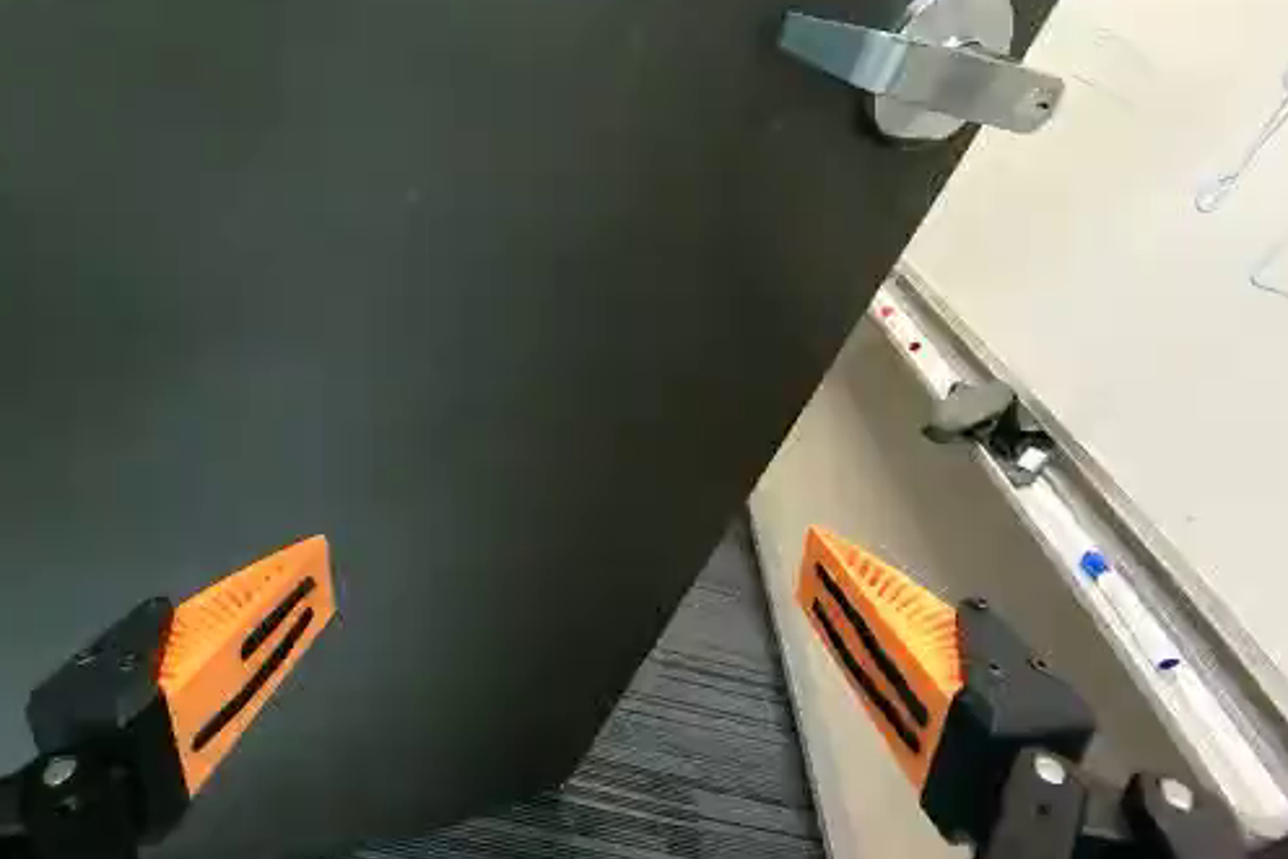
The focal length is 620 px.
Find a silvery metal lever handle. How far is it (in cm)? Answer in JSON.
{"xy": [938, 73], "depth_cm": 26.9}
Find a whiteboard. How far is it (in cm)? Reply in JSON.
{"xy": [1151, 255], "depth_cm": 63.8}
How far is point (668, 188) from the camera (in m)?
0.34
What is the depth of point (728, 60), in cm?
30.2
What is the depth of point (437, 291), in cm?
32.6
